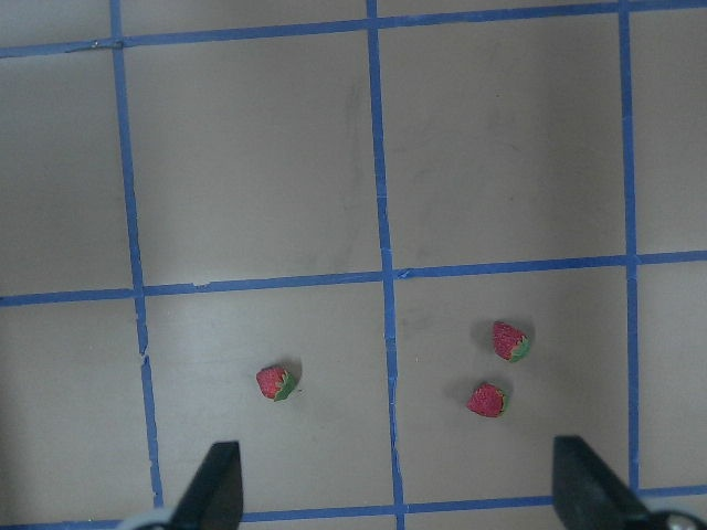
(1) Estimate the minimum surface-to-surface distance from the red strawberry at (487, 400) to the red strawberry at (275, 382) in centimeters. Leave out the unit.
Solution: 17
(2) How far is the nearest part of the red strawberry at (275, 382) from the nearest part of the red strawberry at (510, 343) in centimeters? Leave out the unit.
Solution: 19
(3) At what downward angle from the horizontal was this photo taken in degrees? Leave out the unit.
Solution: 85
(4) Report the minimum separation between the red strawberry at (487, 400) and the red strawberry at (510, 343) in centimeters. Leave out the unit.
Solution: 3
